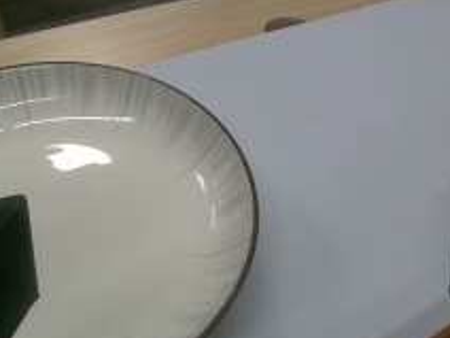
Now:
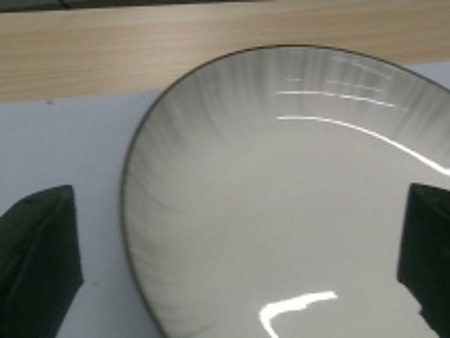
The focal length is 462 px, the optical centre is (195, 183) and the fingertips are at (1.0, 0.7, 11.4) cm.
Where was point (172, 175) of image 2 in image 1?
out of view
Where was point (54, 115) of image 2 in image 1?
out of view
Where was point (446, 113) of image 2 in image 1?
[153, 99]
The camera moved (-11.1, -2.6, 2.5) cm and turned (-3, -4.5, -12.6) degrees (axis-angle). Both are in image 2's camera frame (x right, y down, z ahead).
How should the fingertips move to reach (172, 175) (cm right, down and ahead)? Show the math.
Same point in image 1: out of view, so can't triangulate
Estimated depth ~ 18.5 cm
Right of the camera = (x - centre x) * depth / focal length = (172 - 195) * 18.5 / 462 = -0.9 cm
Down from the camera = (y - centre y) * depth / focal length = (175 - 183) * 18.5 / 462 = -0.3 cm
Offset = (right, down, depth) - fingertips = (-0.9, -0.3, 18.5) - (1.0, 0.7, 11.4) = (-1.9, -1.0, 7.1) cm
Between the fingers? no
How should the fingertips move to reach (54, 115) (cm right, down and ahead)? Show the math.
Same point in image 1: out of view, so can't triangulate
Estimated depth ~ 21.2 cm
Right of the camera = (x - centre x) * depth / focal length = (54 - 195) * 21.2 / 462 = -6.5 cm
Down from the camera = (y - centre y) * depth / focal length = (115 - 183) * 21.2 / 462 = -3.1 cm
Offset = (right, down, depth) - fingertips = (-6.5, -3.1, 21.2) - (1.0, 0.7, 11.4) = (-7.5, -3.8, 9.8) cm
Between the fingers? no
